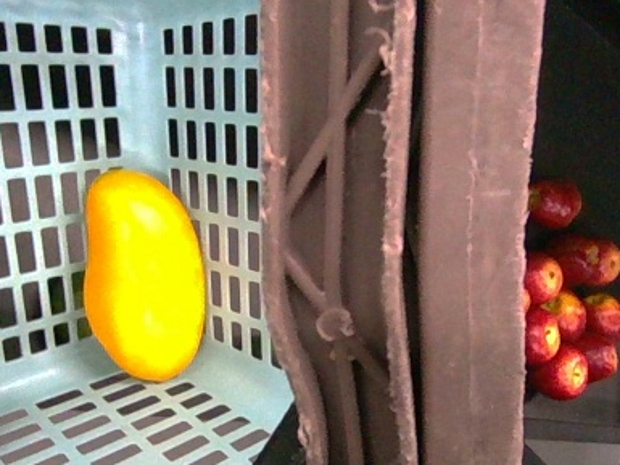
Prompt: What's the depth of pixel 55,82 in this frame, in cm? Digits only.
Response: 32.6

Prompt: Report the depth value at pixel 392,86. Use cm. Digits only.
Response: 7.0

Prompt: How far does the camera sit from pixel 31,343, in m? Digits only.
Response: 0.333

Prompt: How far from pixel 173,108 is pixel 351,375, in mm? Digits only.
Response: 295

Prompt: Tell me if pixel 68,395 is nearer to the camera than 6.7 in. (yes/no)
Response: No.

